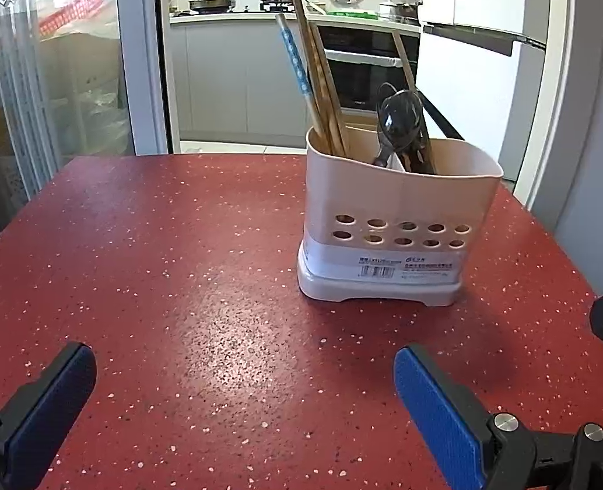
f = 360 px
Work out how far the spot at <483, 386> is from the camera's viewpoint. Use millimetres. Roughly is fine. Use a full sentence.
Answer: The spot at <483, 386> sits 245 mm from the camera.
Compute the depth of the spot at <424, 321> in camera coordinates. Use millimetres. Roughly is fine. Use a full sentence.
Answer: As far as I can tell, the spot at <424, 321> is 300 mm from the camera.
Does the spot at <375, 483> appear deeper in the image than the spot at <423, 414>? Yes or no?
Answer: yes
